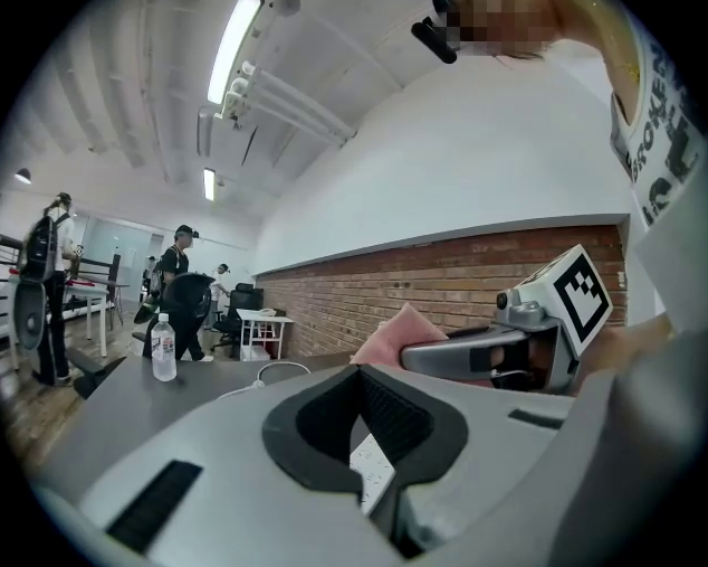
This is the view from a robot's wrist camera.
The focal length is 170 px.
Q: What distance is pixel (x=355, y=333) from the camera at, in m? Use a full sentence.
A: The depth of pixel (x=355, y=333) is 1.22 meters.
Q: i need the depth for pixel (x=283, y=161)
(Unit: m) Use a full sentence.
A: The camera depth at pixel (x=283, y=161) is 2.42 meters.
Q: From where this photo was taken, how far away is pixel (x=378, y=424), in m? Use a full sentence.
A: Looking through the camera, pixel (x=378, y=424) is about 0.08 meters away.
